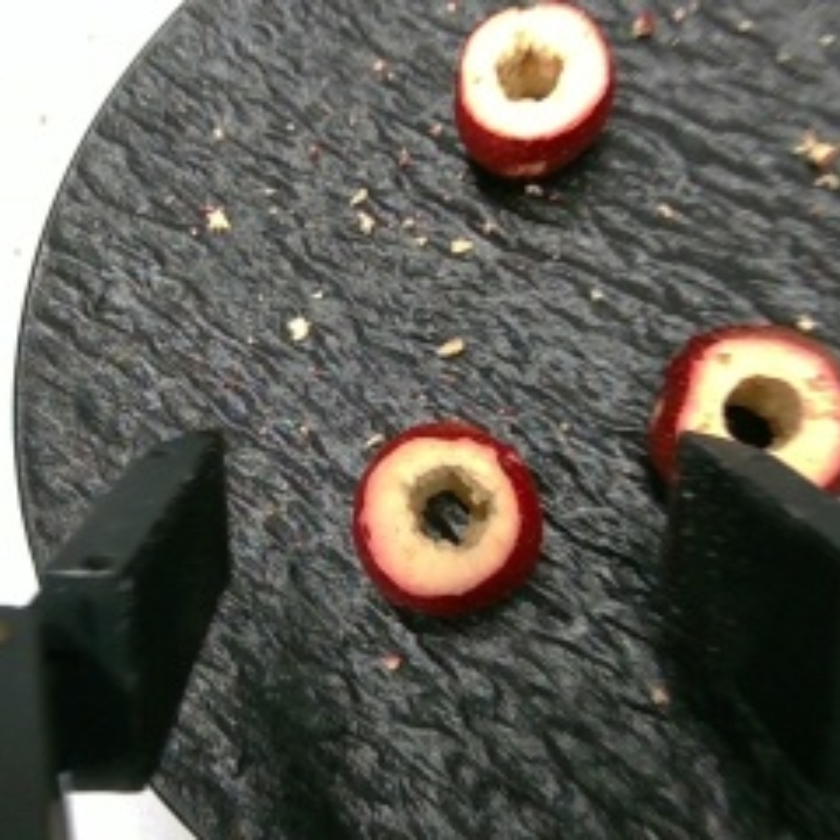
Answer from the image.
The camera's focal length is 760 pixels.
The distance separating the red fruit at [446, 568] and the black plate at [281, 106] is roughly 10 cm.
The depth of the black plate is 16 cm.
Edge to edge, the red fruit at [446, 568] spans 3 cm.
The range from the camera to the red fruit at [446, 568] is 12 cm.
